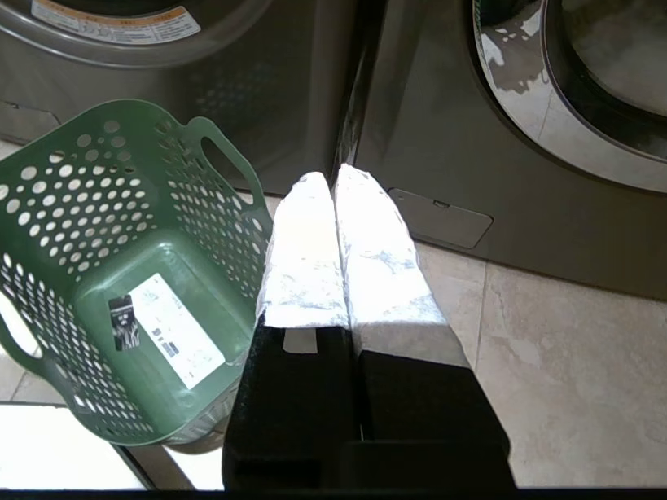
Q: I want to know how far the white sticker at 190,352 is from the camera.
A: That's 83.4 centimeters.
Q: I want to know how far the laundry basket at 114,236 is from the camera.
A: That's 86.1 centimeters.
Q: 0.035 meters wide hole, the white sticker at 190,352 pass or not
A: no
